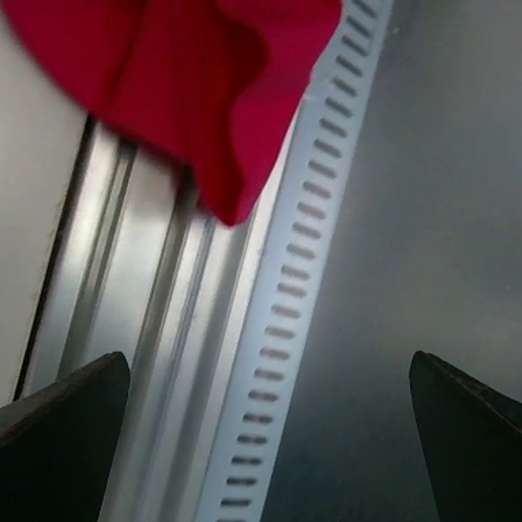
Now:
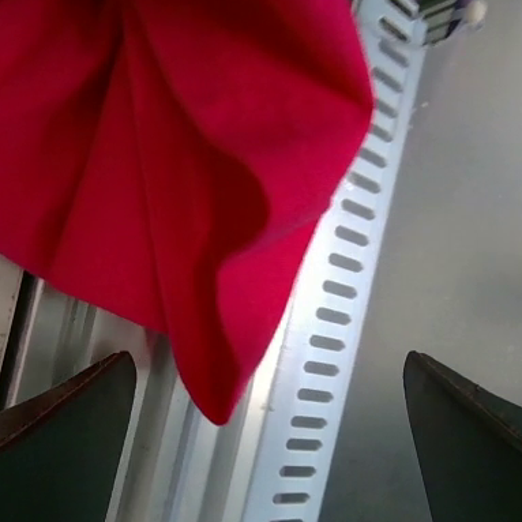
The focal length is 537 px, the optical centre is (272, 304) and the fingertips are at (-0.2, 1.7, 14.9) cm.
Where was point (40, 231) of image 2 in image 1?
[101, 84]
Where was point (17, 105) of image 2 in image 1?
out of view
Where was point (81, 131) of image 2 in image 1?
[133, 10]
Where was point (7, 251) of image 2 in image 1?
[78, 94]
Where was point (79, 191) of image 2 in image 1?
[131, 56]
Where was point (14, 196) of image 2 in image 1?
[86, 56]
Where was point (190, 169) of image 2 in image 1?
[210, 44]
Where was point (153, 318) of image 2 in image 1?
[181, 146]
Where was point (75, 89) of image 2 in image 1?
out of view
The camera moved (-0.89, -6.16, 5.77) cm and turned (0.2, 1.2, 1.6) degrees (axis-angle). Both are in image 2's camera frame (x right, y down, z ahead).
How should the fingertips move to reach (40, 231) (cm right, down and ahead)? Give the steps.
Same point in image 1: (101, 84)
Lens distortion: small
With the camera's turn undone = (101, 84) rotated by (-0.2, -1.2, -1.6) degrees = (83, 90)
Shift in y = 90 - 231 = -141 px
Pixels from centre = 90 - 304 = -214 px
Depth = (focal length × move down - pixels from centre × move ahead) / shift = (537 × (-6.16) - (-214) × 5.77) / (-141) = (-3307.92 - (-1234.78)) / (-141) = -2073.14 / (-141) = 14.7 cm
Right of the camera = (x - centre x) × depth / focal length = (40 - 272) × 14.7 / 537 = -6.4 cm
Down from the camera = (y - centre y) × depth / focal length = (231 - 304) × 14.7 / 537 = -2.0 cm
From the fingertips = (right, down, depth) - fingertips = (-6.4, -2.0, 14.7) - (-0.2, 1.7, 14.9) = (-6.2, -3.7, -0.2) cm
Between the fingers? no
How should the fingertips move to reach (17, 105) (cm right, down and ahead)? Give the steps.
Same point in image 1: out of view, so can't triangulate
Depth by eye ≈ 13.5 cm
Right of the camera = (x - centre x) × depth / focal length = (17 - 272) × 13.5 / 537 = -6.4 cm
Down from the camera = (y - centre y) × depth / focal length = (105 - 304) × 13.5 / 537 = -5.0 cm
From the fingertips = (right, down, depth) - fingertips = (-6.4, -5.0, 13.5) - (-0.2, 1.7, 14.9) = (-6.2, -6.7, -1.4) cm
Between the fingers? no
